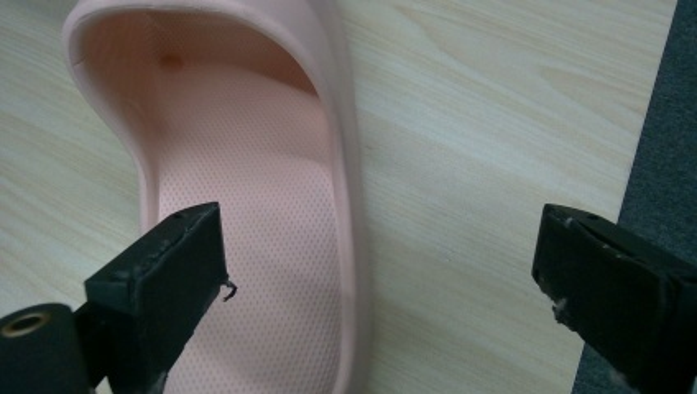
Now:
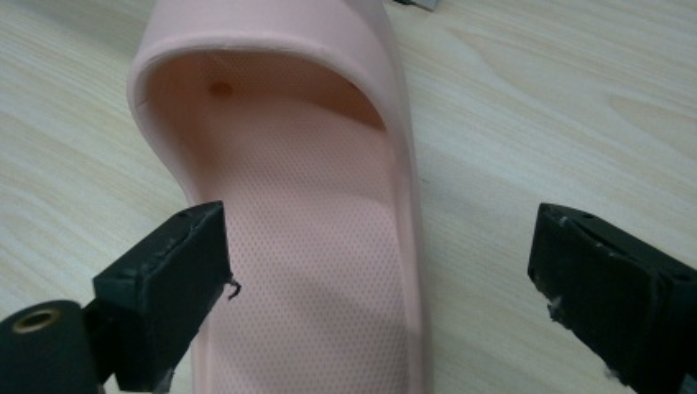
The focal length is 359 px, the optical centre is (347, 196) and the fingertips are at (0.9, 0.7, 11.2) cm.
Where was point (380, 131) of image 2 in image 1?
[318, 101]
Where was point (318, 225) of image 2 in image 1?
[260, 189]
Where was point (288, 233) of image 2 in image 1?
[234, 197]
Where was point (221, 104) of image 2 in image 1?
[170, 76]
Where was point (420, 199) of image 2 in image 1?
[362, 165]
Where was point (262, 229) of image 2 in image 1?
[208, 192]
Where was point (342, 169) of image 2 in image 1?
[286, 136]
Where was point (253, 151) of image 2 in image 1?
[201, 119]
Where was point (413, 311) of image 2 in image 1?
[348, 271]
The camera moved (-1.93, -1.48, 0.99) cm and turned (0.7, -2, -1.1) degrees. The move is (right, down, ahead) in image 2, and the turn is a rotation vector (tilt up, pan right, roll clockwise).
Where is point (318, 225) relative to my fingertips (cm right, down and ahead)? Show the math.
Match in image 1: (260, 189)
Lens distortion: small
With the camera's turn undone = (260, 189) rotated by (-0.7, 2, 1.1) degrees = (273, 192)
Parallax in x = 273 − 318 = -45 px
Pixels from centre = 273 − 347 = -74 px
Depth = (focal length × move right − pixels from centre × move ahead) ÷ parallax = (359 × (-1.93) − (-74) × 0.99) ÷ (-45) = (-692.87 − (-73.26)) ÷ (-45) = -619.61 ÷ (-45) = 13.8 cm
Right of the camera = (x − centre x) × depth ÷ focal length = (318 − 347) × 13.8 ÷ 359 = -1.1 cm
Down from the camera = (y − centre y) × depth ÷ focal length = (225 − 196) × 13.8 ÷ 359 = 1.1 cm
From the fingertips = (right, down, depth) − fingertips = (-1.1, 1.1, 13.8) − (0.9, 0.7, 11.2) = (-2.0, 0.4, 2.6) cm
Would the fingertips close on that exact spot? no
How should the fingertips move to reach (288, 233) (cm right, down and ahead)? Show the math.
Match in image 1: (234, 197)
Lens distortion: small
With the camera's turn undone = (234, 197) rotated by (-0.7, 2, 1.1) degrees = (248, 199)
Parallax in x = 248 − 288 = -40 px
Pixels from centre = 248 − 347 = -99 px
Depth = (focal length × move right − pixels from centre × move ahead) ÷ parallax = (359 × (-1.93) − (-99) × 0.99) ÷ (-40) = (-692.87 − (-98.01)) ÷ (-40) = -594.86 ÷ (-40) = 14.9 cm
Right of the camera = (x − centre x) × depth ÷ focal length = (288 − 347) × 14.9 ÷ 359 = -2.4 cm
Down from the camera = (y − centre y) × depth ÷ focal length = (233 − 196) × 14.9 ÷ 359 = 1.5 cm
From the fingertips = (right, down, depth) − fingertips = (-2.4, 1.5, 14.9) − (0.9, 0.7, 11.2) = (-3.3, 0.8, 3.7) cm
Would the fingertips close on that exact spot? no
